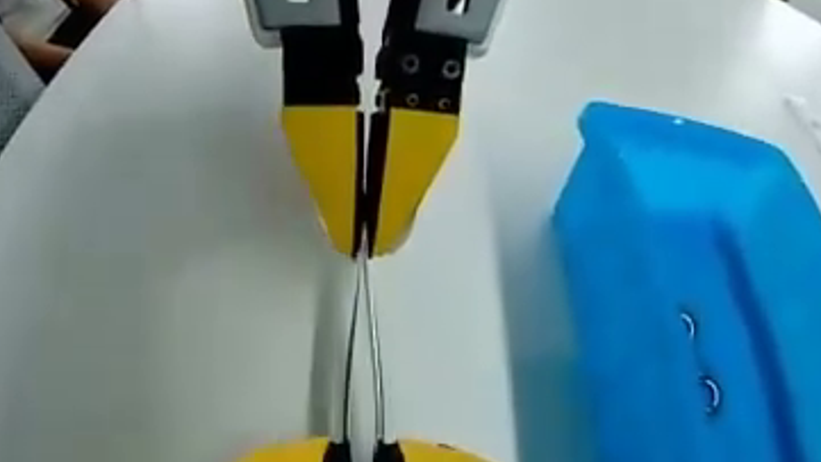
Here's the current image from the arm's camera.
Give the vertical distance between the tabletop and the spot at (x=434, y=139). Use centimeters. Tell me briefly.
Measured up from the tabletop, the spot at (x=434, y=139) is at 5.3 centimeters.
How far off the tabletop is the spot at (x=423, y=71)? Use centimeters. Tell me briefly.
Relative to the tabletop, the height of the spot at (x=423, y=71) is 6.8 centimeters.
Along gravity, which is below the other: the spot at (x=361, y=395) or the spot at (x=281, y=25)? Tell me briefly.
Of the spot at (x=361, y=395) and the spot at (x=281, y=25), the spot at (x=361, y=395) is lower.
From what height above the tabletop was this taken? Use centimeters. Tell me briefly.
The camera is 14.2 centimeters above the tabletop.
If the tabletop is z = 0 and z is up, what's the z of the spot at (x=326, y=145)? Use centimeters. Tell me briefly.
Relative to the tabletop, the height of the spot at (x=326, y=145) is 5.1 centimeters.
